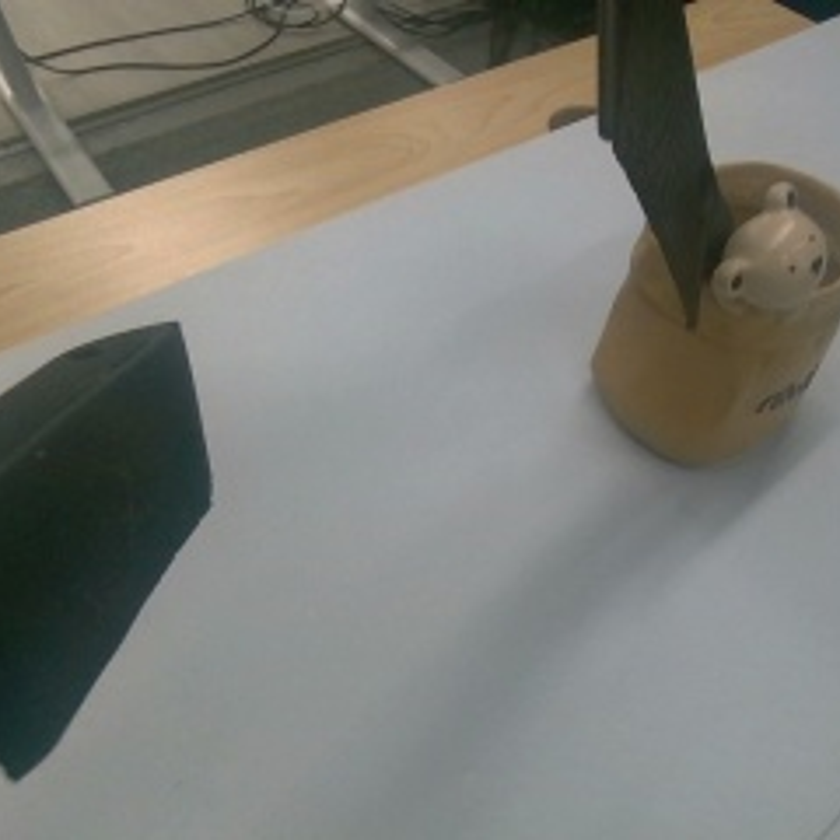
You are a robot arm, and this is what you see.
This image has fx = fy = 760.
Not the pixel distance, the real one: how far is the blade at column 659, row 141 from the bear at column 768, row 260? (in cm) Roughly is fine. approx. 6 cm
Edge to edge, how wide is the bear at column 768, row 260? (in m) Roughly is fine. approx. 0.03 m
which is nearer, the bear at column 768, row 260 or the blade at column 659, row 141 the blade
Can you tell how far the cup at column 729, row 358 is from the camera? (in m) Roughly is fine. approx. 0.23 m
